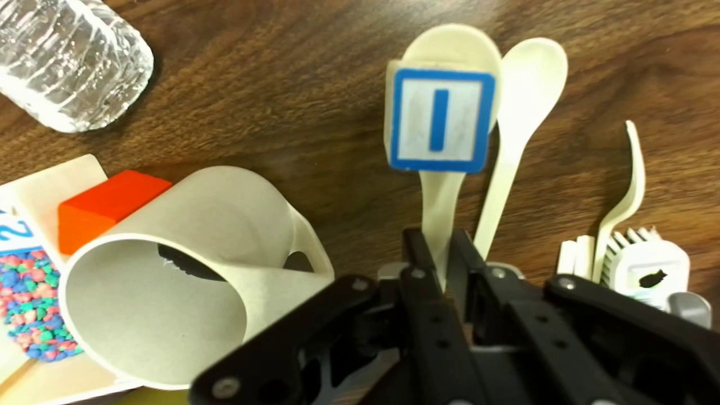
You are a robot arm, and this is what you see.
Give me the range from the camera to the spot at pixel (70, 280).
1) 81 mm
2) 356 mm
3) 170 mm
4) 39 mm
3
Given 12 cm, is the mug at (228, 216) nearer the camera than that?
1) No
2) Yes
1
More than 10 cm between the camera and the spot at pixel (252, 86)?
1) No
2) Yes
2
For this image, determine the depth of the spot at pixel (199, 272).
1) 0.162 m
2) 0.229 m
2
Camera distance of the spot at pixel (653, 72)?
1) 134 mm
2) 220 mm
2
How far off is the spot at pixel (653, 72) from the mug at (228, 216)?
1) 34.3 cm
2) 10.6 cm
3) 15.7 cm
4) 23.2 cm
4
